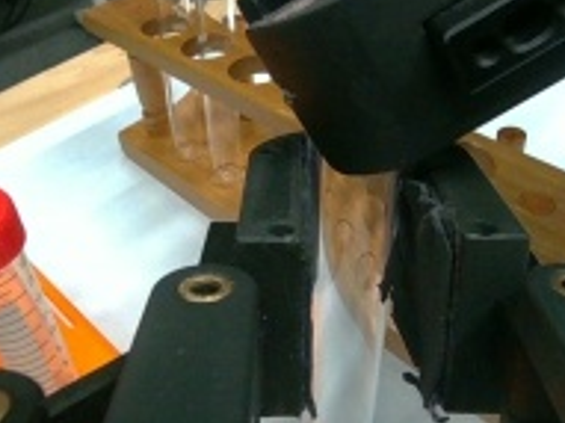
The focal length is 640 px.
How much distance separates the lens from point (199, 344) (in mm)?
63

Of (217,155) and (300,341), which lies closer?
(300,341)

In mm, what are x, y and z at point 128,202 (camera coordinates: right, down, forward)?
(-77, -5, 325)

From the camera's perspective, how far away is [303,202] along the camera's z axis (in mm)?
84

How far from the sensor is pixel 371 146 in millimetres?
82

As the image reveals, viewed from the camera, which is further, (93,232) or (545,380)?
(93,232)

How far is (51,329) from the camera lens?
0.17 m

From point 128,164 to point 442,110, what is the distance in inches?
11.35

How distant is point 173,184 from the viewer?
0.32 meters

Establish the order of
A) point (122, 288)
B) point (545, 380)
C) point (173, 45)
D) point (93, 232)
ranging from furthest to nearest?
point (93, 232), point (122, 288), point (173, 45), point (545, 380)

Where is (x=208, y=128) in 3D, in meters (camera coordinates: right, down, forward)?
(-0.036, -0.040, 0.308)

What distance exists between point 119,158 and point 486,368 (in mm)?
298

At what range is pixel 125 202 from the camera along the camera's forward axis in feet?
1.07

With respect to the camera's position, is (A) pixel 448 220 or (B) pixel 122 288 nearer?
(A) pixel 448 220

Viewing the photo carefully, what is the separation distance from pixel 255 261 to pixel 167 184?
0.847 ft

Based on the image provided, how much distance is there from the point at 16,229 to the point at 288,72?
0.09 meters

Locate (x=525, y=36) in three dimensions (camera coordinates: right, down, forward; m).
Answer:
(0.025, -0.018, 0.065)

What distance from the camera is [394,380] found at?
0.24m

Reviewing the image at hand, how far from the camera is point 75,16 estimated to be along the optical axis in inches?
75.59

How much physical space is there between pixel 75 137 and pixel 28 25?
1.75 m

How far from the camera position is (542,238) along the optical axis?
0.553 ft

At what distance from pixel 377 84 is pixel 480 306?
0.03m

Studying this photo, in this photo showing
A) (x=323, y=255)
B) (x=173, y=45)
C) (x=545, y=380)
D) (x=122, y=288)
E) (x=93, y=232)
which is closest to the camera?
(x=545, y=380)
